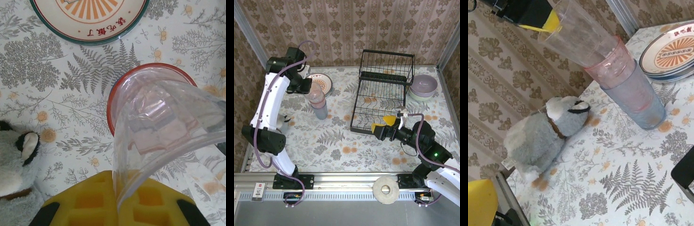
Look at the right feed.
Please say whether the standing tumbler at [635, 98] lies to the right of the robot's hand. Yes
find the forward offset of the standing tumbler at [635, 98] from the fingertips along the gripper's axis 32.0 centimetres
